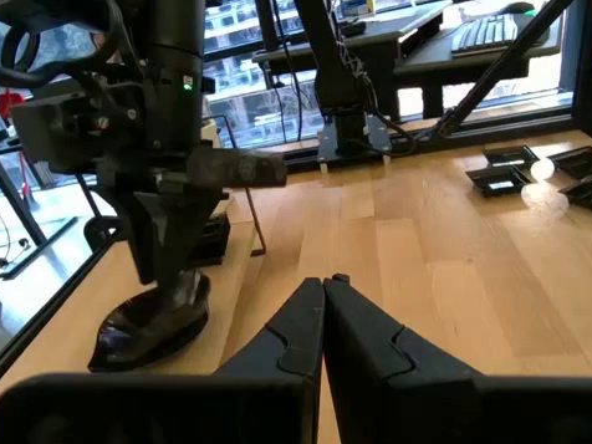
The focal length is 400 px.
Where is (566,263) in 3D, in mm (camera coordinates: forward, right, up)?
(398, 265, -40)

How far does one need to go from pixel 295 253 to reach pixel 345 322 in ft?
1.423

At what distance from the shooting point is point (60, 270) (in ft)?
8.102

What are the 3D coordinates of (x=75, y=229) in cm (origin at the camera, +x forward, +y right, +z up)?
(302.7, -169.2, -5.8)

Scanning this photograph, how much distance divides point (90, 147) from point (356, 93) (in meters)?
0.471

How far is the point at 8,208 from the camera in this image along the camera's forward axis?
3.063 meters

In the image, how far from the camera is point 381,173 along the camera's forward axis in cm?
67.6

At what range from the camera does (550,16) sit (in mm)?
602

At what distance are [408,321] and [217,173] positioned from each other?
225mm

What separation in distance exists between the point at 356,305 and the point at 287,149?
28.74 inches

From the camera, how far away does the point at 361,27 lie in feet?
3.691

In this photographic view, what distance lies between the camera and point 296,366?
6.0 cm

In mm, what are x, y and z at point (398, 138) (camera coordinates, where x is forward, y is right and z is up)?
(726, 183, 149)

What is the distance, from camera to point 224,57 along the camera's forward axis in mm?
3128

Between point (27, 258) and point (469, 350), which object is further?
point (27, 258)

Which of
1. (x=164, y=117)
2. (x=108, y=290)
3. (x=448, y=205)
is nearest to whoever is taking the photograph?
(x=164, y=117)

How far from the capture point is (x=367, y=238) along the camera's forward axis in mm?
511

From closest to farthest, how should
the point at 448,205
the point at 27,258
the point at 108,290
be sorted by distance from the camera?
the point at 108,290 → the point at 448,205 → the point at 27,258

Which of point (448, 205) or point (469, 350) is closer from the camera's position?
point (469, 350)

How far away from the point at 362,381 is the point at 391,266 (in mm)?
394

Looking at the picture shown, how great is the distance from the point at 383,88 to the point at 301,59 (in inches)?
10.20

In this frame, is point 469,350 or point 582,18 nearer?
point 469,350

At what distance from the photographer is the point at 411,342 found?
6.9 centimetres
